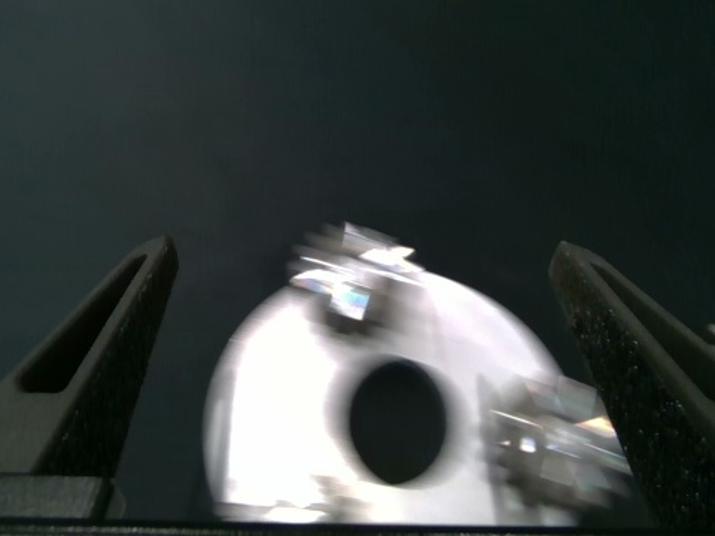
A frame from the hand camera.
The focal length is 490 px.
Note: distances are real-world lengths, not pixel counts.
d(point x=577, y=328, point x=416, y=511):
0.10 m
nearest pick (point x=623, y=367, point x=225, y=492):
point x=623, y=367
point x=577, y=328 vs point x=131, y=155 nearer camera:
point x=577, y=328
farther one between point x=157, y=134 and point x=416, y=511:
point x=157, y=134
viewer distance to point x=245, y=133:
0.27 m
